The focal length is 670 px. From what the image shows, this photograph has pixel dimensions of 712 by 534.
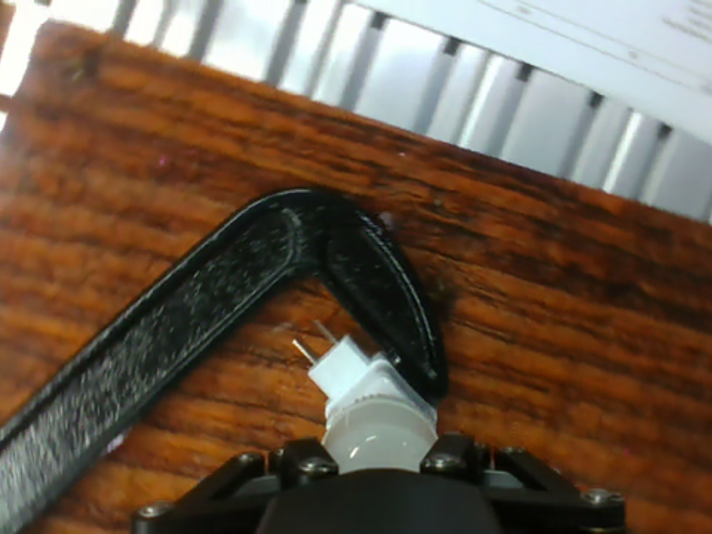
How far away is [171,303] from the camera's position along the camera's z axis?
0.338m

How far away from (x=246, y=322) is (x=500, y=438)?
0.146 m

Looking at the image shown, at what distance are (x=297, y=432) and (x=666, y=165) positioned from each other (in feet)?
0.776

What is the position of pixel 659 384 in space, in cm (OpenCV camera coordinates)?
(16.0, 6.2, 34.7)

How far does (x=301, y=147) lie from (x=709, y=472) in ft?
0.902

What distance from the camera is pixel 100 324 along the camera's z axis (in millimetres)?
351

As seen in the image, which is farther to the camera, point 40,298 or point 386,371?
point 40,298

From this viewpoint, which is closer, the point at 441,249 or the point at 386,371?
the point at 386,371

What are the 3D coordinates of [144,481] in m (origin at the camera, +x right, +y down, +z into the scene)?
(-0.110, 0.111, 0.358)

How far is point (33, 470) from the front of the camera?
34.8 centimetres

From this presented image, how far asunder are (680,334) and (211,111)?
0.876 feet

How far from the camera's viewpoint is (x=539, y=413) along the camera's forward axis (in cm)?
35.0

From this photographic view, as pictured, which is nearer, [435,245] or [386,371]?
[386,371]

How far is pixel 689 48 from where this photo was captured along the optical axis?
0.329 meters

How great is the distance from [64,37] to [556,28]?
243mm

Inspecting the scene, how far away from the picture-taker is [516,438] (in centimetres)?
35.1

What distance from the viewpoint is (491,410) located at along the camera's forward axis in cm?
35.0

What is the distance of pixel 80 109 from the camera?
0.341m

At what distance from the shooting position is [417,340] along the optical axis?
1.085ft

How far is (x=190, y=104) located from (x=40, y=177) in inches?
3.27

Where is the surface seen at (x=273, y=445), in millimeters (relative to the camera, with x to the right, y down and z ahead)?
(-43, 93, 355)
